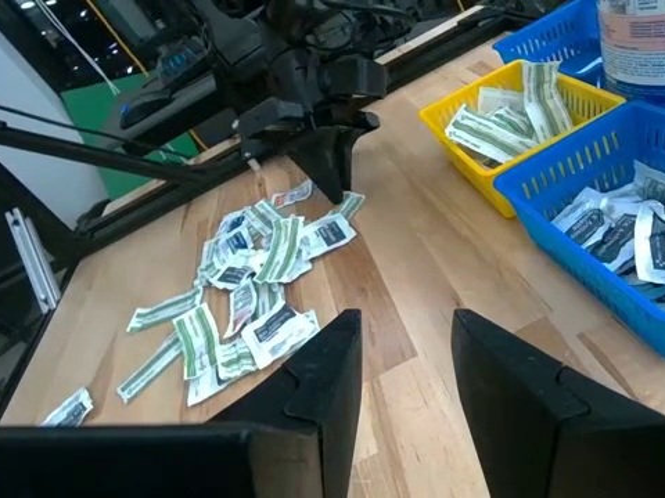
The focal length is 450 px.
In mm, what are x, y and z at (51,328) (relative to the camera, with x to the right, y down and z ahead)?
(-342, 98, 574)

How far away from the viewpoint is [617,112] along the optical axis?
0.283 meters

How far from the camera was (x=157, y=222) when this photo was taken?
0.679 m

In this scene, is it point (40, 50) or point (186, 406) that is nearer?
point (186, 406)

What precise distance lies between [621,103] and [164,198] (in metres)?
0.598

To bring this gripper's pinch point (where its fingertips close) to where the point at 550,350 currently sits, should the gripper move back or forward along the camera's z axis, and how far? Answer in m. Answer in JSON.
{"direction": "forward", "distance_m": 0.140}

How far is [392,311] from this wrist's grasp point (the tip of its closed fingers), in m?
0.225

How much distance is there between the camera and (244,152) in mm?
657

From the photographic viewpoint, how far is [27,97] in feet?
9.764

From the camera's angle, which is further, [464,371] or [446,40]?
[446,40]

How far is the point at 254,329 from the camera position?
0.378 metres

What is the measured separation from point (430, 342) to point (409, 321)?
0.026m

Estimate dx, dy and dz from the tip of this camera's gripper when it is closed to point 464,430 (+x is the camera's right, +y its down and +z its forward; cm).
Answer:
(5.3, 8.1, 13.1)

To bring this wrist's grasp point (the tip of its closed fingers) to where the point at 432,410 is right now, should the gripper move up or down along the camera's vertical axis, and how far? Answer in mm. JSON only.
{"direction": "down", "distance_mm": 76}

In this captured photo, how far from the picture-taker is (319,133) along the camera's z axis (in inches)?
16.54

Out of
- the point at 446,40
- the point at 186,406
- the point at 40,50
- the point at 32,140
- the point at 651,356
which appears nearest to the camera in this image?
the point at 651,356

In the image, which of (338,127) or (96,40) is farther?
(96,40)

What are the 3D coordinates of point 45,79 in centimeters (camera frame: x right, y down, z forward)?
(-193.2, -114.6, 316.0)

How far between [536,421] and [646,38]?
29.4cm

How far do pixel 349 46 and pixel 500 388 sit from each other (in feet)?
1.316

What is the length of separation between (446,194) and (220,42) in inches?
14.06

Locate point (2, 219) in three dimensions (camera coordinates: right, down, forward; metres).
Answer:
(-0.507, -0.046, 0.728)

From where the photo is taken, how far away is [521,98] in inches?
15.18

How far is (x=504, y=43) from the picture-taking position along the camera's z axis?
459 mm

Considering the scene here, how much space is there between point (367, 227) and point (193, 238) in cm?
26.2

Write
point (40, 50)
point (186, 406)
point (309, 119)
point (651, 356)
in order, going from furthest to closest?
point (40, 50), point (309, 119), point (186, 406), point (651, 356)

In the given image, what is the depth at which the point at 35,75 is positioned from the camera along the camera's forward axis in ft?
9.957
